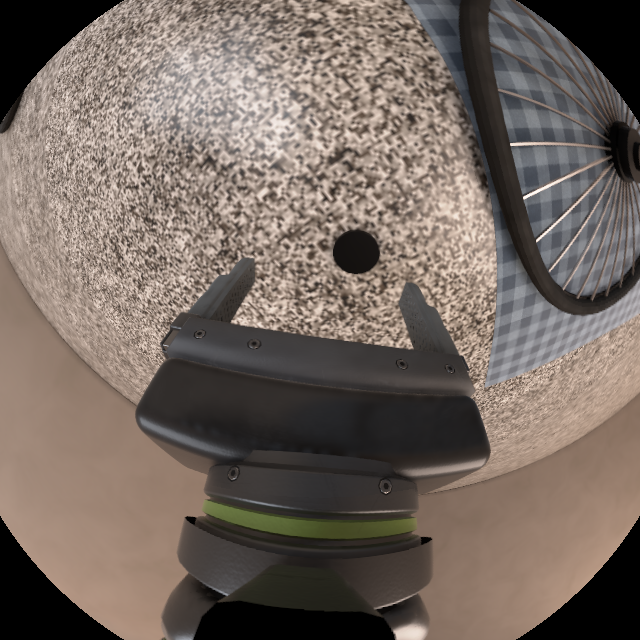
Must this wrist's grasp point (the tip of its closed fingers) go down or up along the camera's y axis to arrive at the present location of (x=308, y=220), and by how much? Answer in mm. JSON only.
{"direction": "up", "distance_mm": 86}

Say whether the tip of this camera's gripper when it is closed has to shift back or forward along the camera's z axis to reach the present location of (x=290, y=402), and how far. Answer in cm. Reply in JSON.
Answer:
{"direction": "back", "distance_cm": 10.5}

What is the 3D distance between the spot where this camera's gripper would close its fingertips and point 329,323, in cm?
18.5

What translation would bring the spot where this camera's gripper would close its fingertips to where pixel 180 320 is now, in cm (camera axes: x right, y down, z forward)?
(-6.9, 2.9, -7.3)

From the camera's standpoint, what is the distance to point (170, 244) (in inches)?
10.97

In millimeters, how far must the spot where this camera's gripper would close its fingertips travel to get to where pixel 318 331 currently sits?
202

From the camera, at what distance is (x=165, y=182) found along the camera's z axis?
214mm

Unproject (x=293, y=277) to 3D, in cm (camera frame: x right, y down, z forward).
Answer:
(-3.5, -5.7, 29.7)

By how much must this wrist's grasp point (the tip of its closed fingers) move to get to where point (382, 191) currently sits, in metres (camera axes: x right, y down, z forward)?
(0.060, -0.109, 0.049)

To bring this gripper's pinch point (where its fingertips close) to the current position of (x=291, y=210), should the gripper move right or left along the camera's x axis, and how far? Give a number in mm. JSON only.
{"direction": "left", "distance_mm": 40}

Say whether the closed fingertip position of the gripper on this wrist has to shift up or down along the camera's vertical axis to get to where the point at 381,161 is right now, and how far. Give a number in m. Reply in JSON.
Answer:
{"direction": "up", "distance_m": 0.135}

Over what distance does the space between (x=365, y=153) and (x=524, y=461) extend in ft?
8.249

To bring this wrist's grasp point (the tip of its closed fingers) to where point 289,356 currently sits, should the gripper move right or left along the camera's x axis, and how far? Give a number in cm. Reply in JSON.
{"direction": "left", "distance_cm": 1.7}

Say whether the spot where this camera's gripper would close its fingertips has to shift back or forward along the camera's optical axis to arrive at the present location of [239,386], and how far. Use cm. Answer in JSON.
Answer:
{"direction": "back", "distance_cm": 10.3}

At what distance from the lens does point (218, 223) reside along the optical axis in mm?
254

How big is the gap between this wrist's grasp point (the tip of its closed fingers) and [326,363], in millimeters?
101

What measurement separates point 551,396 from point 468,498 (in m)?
2.260

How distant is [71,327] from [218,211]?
997 mm

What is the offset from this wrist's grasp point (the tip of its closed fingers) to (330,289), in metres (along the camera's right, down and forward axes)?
(0.007, -0.012, 0.142)

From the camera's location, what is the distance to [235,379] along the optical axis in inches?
2.34
